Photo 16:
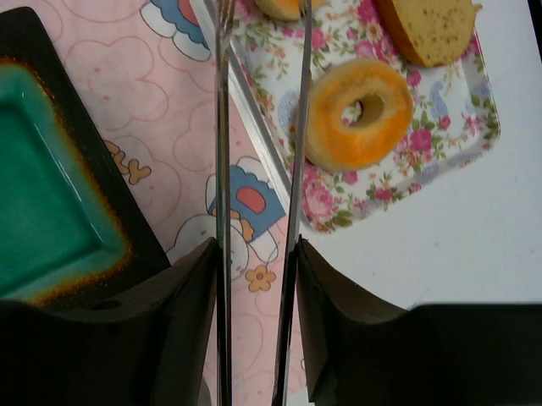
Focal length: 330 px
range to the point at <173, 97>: 26cm
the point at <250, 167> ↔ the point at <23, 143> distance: 17cm
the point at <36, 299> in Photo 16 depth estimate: 25cm
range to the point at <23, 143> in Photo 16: 23cm
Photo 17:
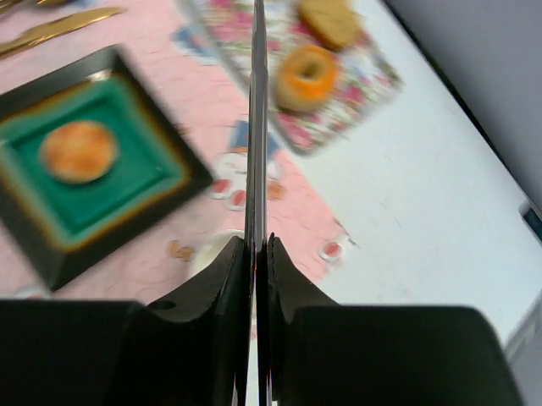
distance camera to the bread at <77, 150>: 36cm
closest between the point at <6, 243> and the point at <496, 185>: the point at <6, 243>
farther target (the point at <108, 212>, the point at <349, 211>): the point at <349, 211>
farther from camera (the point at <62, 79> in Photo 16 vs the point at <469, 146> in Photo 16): the point at <469, 146> in Photo 16
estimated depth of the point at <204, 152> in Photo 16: 27cm
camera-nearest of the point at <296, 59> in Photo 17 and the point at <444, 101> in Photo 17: the point at <296, 59> in Photo 17
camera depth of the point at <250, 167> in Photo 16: 28cm
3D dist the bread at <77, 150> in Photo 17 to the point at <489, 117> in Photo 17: 61cm
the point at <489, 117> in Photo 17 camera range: 54cm
